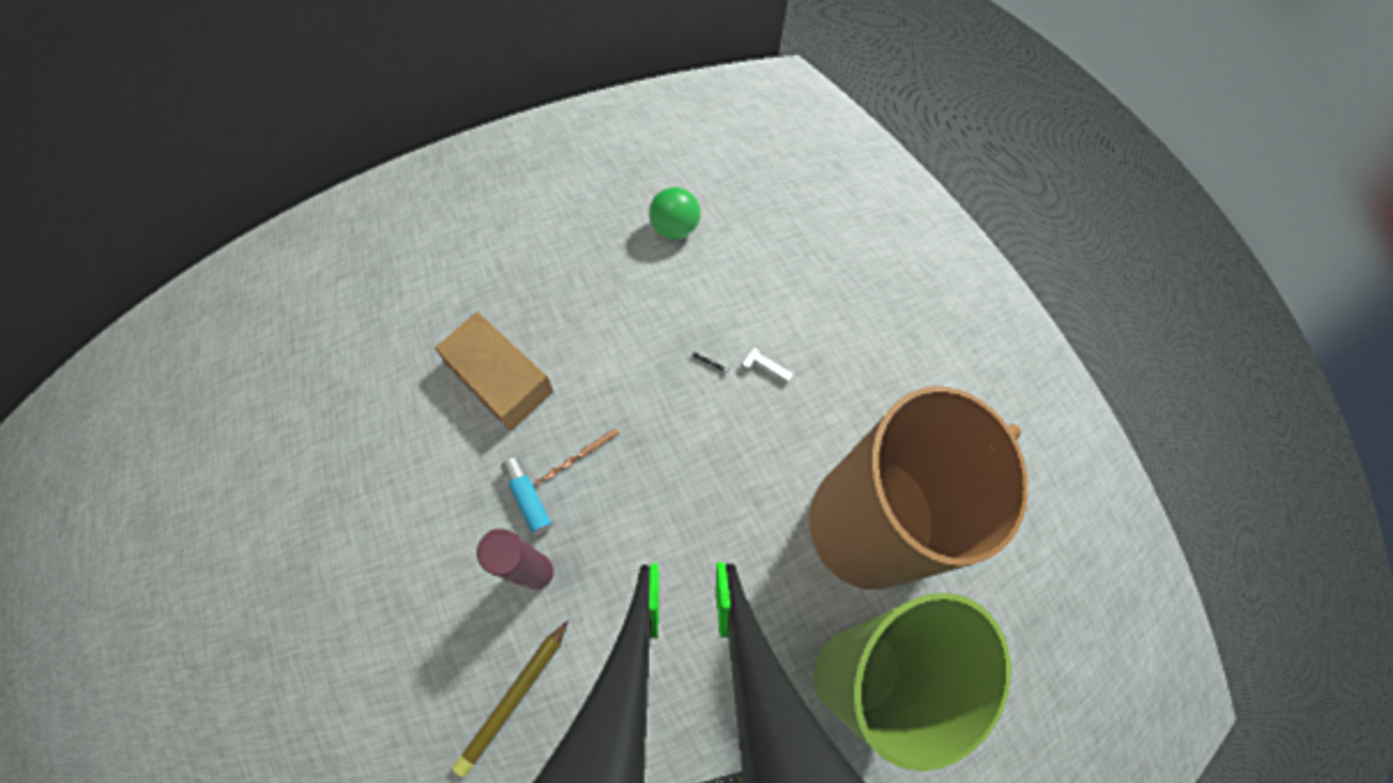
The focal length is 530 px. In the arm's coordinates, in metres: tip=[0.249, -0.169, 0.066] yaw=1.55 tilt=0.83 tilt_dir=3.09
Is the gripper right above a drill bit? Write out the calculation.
Drill bit: pixel (583, 452)
Spot straight below the gripper: (673, 603)
Offset right in the picture: about -0.057 m
Offset up in the picture: about 0.095 m
Picture right, in the arm's axes = (cos(yaw), sin(yaw)) = (cos(1.55), sin(1.55)) = (0.021, 1.000)
Picture up, in the arm's axes = (-sin(yaw), cos(yaw)) = (-1.000, 0.021)
Move = offset right * picture right + offset up * picture up = -0.057 * (0.021, 1.000) + 0.095 * (-1.000, 0.021) = (-0.096, -0.055) m
Target = tip + move = (0.249, -0.169) + (-0.096, -0.055) = (0.153, -0.224) m
Distance to move = sqrt((-0.096)^2 + (-0.055)^2) = 0.111 m
Lined up (within 0.02 m)? 0.111 >= 0.02, so no
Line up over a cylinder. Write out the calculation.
Cylinder: pixel (514, 560)
Spot straight below the gripper: (673, 603)
Offset right in the picture: about -0.077 m
Offset up in the picture: about 0.014 m
Picture right, in the arm's axes = (cos(yaw), sin(yaw)) = (cos(1.55), sin(1.55)) = (0.021, 1.000)
Picture up, in the arm's axes = (-sin(yaw), cos(yaw)) = (-1.000, 0.021)
Move = offset right * picture right + offset up * picture up = -0.077 * (0.021, 1.000) + 0.014 * (-1.000, 0.021) = (-0.016, -0.077) m
Target = tip + move = (0.249, -0.169) + (-0.016, -0.077) = (0.233, -0.246) m
Distance to move = sqrt((-0.016)^2 + (-0.077)^2) = 0.079 m
Already lined up (within 0.02 m)? 0.079 >= 0.02, so no
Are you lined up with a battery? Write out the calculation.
Battery: pixel (526, 496)
Spot straight below the gripper: (673, 603)
Offset right in the picture: about -0.090 m
Offset up in the picture: about 0.063 m
Picture right, in the arm's axes = (cos(yaw), sin(yaw)) = (cos(1.55), sin(1.55)) = (0.021, 1.000)
Picture up, in the arm's axes = (-sin(yaw), cos(yaw)) = (-1.000, 0.021)
Move = offset right * picture right + offset up * picture up = -0.090 * (0.021, 1.000) + 0.063 * (-1.000, 0.021) = (-0.065, -0.089) m
Target = tip + move = (0.249, -0.169) + (-0.065, -0.089) = (0.184, -0.258) m
Distance to move = sqrt((-0.065)^2 + (-0.089)^2) = 0.110 m
Lined up (within 0.02 m)? 0.110 >= 0.02, so no
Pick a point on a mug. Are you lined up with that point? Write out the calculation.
Mug: pixel (929, 489)
Spot straight below the gripper: (673, 603)
Offset right in the picture: about 0.172 m
Offset up in the picture: about 0.063 m
Picture right, in the arm's axes = (cos(yaw), sin(yaw)) = (cos(1.55), sin(1.55)) = (0.021, 1.000)
Picture up, in the arm's axes = (-sin(yaw), cos(yaw)) = (-1.000, 0.021)
Move = offset right * picture right + offset up * picture up = 0.172 * (0.021, 1.000) + 0.063 * (-1.000, 0.021) = (-0.059, 0.173) m
Target = tip + move = (0.249, -0.169) + (-0.059, 0.173) = (0.190, 0.004) m
Distance to move = sqrt((-0.059)^2 + 0.173^2) = 0.183 m
Lined up (within 0.02 m)? 0.183 >= 0.02, so no
